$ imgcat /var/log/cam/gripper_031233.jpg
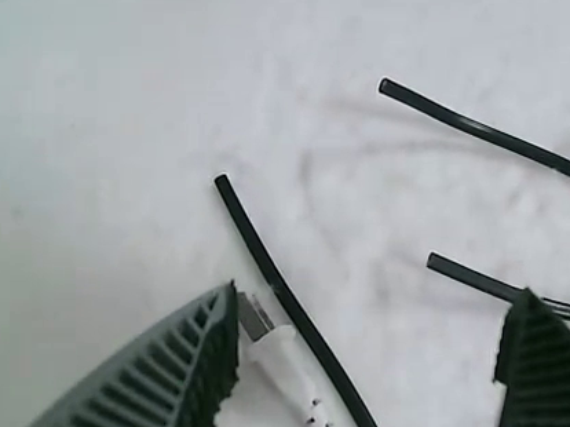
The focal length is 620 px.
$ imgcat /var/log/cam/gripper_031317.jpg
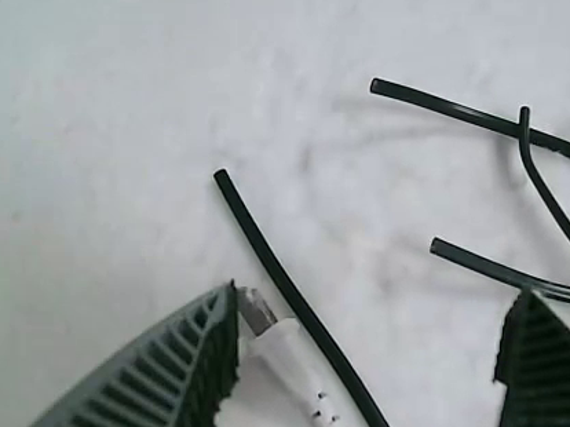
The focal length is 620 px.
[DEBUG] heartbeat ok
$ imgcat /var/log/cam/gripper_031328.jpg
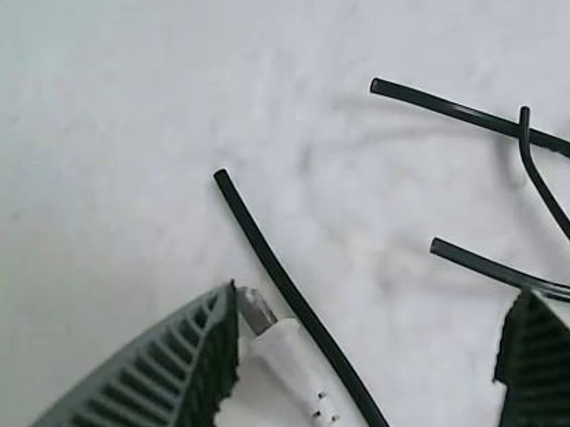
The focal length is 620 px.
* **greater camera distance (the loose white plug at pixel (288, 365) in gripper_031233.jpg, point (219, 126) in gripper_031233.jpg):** point (219, 126) in gripper_031233.jpg
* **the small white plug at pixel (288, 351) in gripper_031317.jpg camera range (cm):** 18.2
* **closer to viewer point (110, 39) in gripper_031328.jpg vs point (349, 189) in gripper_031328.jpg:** point (349, 189) in gripper_031328.jpg
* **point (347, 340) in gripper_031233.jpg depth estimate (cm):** 20.4
